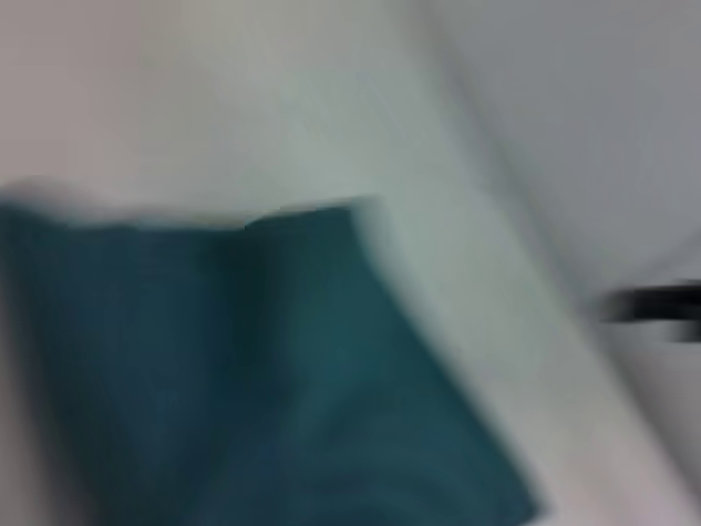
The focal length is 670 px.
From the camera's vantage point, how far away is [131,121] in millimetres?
446

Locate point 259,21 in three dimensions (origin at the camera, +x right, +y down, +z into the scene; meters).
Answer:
(-0.102, -0.272, 0.765)

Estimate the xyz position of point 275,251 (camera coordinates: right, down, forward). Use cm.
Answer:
(-5.3, -0.8, 47.1)

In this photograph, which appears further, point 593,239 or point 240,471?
point 593,239

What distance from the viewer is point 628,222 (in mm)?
847

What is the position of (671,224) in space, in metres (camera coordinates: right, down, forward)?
(0.384, -0.046, 0.819)

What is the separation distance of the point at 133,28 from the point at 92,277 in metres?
0.277

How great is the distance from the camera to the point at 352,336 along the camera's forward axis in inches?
18.68

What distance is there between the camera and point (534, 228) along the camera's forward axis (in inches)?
35.91

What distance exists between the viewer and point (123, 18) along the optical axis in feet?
1.715

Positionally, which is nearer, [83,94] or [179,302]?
[179,302]

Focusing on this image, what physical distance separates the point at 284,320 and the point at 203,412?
0.108 meters

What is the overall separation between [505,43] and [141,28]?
1.830 feet

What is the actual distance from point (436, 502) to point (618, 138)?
0.596 m

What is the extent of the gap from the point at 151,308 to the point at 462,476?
245 mm

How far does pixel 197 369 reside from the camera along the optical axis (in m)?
0.340

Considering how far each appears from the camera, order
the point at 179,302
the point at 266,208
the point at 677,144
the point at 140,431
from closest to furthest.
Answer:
the point at 140,431, the point at 179,302, the point at 266,208, the point at 677,144

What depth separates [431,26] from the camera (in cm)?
99.4

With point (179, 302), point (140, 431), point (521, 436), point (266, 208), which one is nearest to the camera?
point (140, 431)

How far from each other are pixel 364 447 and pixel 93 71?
0.299m

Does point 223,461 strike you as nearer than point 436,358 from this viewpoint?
Yes

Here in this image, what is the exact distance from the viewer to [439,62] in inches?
38.87

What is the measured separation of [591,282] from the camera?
34.46 inches
